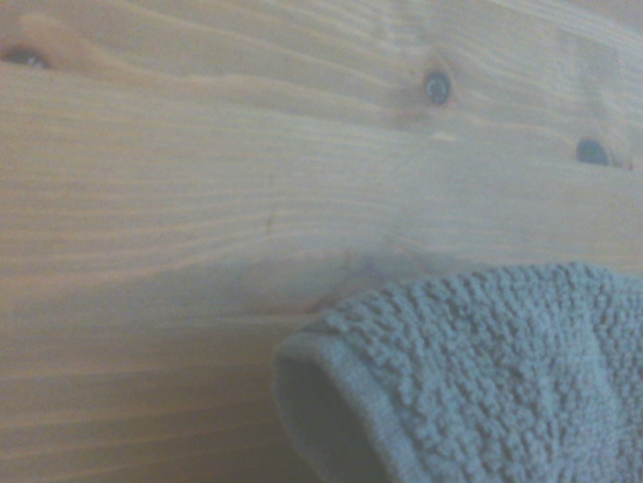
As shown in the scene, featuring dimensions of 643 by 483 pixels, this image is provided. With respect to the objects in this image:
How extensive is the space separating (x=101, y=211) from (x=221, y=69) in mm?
44

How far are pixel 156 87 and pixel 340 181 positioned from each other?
50 mm

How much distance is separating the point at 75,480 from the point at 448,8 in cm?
16.3

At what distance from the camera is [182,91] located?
15.1 centimetres

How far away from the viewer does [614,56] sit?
0.890 feet

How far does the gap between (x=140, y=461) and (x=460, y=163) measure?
121mm

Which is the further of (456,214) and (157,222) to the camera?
(456,214)

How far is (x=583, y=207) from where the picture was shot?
0.24 meters

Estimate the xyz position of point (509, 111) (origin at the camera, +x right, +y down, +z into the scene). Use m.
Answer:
(0.059, -0.041, 0.223)

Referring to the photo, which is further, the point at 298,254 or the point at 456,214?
the point at 456,214

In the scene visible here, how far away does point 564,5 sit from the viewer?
0.835 feet

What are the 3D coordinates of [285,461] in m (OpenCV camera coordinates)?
(-0.008, 0.047, 0.151)

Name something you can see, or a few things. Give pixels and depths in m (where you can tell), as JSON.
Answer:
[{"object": "towel", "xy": [504, 404]}, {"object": "table", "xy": [164, 170], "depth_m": 0.145}]

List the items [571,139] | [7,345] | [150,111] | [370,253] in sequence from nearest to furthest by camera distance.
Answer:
[7,345] < [150,111] < [370,253] < [571,139]

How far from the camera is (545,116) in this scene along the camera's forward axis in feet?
0.77

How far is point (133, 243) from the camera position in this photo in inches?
5.45

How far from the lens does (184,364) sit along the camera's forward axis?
0.14 meters

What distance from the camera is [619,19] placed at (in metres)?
0.28
